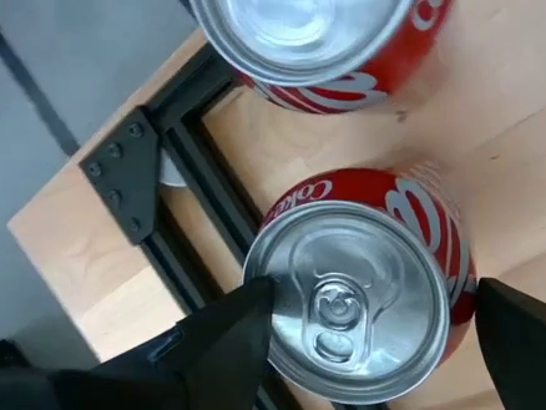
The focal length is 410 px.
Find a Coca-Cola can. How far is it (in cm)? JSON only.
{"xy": [360, 249], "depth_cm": 10.4}
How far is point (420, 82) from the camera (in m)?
0.20
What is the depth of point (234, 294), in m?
0.09
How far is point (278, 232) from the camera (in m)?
0.11
